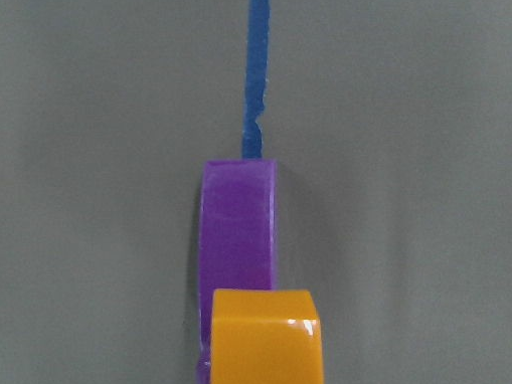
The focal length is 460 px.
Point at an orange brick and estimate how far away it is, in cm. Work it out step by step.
Location: (265, 346)
Endpoints: (210, 350), (322, 350)
Size in the image = 322 - 210 = 112 px
True size ≈ 3.1 cm
Depth = focal length * true size / size in the image = 460 * 3.1 / 112 = 12.7 cm
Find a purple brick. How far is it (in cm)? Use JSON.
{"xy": [237, 231], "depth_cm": 19.0}
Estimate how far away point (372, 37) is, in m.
0.208
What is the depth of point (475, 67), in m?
0.202
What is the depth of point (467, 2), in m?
0.201
